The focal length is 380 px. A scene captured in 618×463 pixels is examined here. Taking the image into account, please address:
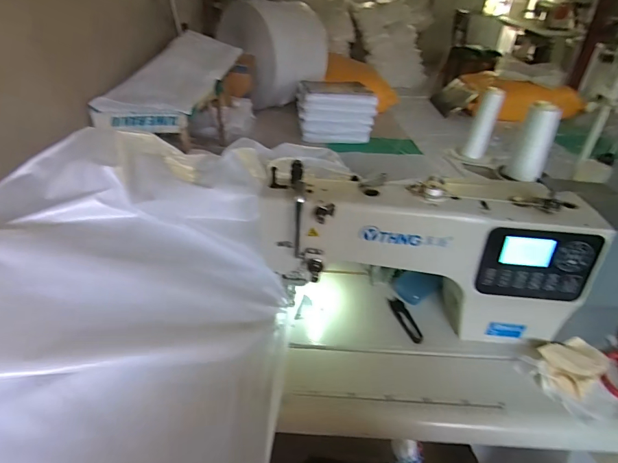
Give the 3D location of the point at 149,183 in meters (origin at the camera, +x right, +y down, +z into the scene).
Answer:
(-0.299, -0.089, 0.726)

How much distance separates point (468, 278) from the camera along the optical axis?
538 mm

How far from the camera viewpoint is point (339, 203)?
503mm

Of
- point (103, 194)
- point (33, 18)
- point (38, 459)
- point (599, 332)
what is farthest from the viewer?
point (33, 18)

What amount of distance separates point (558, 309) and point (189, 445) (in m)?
0.54

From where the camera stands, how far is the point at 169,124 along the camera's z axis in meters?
2.16

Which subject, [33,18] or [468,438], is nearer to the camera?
[468,438]

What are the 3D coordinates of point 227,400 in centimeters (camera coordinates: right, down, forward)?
(-10.7, 22.3, 50.8)

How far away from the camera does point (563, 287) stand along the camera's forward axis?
527 millimetres

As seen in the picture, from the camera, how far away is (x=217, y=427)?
48.8 centimetres

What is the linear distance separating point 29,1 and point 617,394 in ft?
8.24

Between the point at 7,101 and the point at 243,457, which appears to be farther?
the point at 7,101

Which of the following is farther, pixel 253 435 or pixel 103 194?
pixel 103 194

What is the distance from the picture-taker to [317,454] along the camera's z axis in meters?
1.09

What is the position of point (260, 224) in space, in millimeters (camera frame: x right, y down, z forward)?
(-68, -9, 550)

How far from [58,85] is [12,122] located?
0.970ft

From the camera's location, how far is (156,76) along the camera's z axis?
2508 mm

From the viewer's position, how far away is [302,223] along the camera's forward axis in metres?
0.53

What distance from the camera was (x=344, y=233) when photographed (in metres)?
0.53

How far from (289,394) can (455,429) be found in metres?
0.23

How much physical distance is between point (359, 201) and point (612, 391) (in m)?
0.45

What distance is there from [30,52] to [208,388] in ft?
7.00

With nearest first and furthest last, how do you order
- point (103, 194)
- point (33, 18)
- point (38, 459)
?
point (38, 459) → point (103, 194) → point (33, 18)
